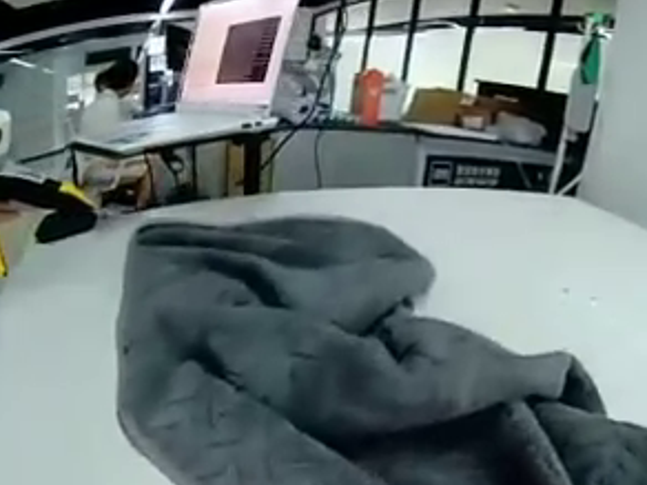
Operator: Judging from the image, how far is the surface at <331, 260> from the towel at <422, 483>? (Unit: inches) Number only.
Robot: 10.3
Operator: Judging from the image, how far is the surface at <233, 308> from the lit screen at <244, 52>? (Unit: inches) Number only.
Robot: 24.4
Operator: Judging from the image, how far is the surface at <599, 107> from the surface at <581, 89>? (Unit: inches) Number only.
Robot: 14.9
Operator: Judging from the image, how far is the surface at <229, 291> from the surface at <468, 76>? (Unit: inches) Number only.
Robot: 177.1
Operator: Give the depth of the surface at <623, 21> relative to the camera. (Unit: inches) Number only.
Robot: 91.1
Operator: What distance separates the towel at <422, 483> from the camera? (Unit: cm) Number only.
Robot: 20.5
